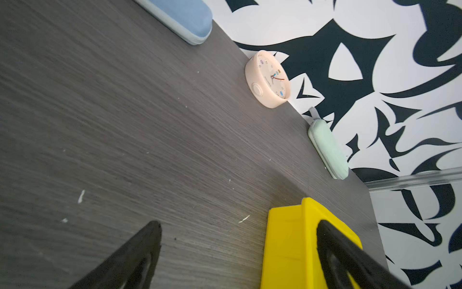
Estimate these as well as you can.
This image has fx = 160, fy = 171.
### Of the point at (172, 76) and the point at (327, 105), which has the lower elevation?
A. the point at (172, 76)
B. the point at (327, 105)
A. the point at (172, 76)

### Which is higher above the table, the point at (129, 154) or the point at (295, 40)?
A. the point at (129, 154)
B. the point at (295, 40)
B. the point at (295, 40)

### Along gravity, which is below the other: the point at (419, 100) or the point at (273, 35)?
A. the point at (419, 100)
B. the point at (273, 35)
B. the point at (273, 35)

